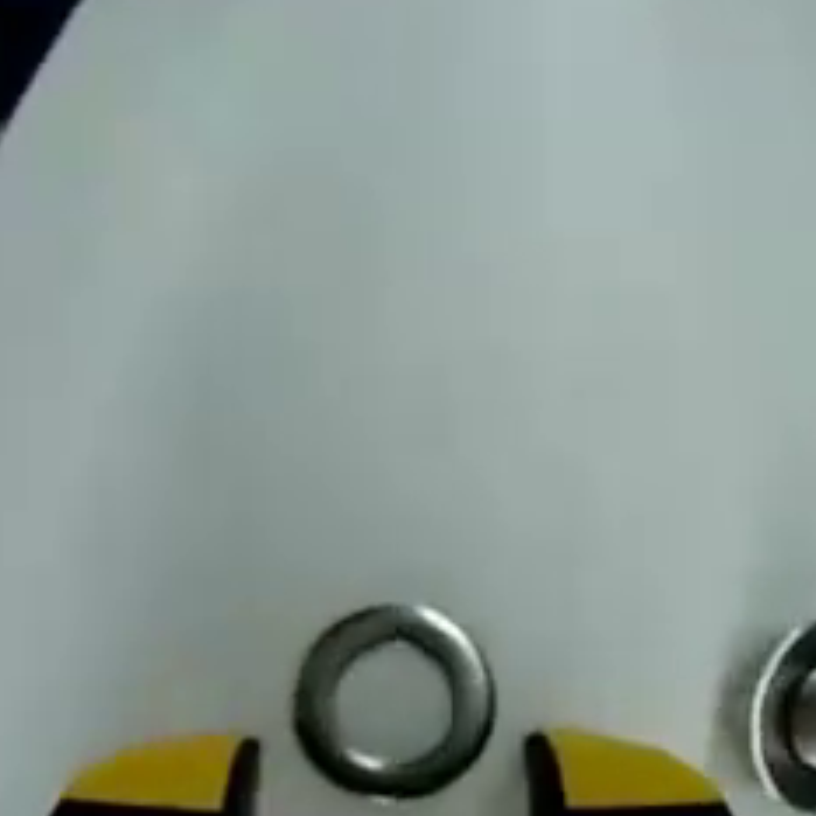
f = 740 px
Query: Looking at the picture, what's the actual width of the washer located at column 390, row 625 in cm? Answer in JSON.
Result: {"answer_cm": 3.5}
